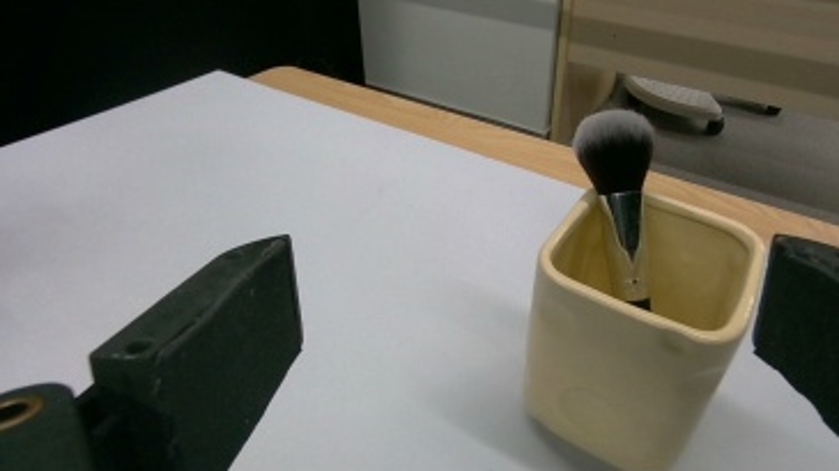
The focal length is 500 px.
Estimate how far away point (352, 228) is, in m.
0.387
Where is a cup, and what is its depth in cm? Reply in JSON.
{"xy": [635, 380], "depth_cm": 19.1}
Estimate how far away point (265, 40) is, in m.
1.414
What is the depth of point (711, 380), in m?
0.183
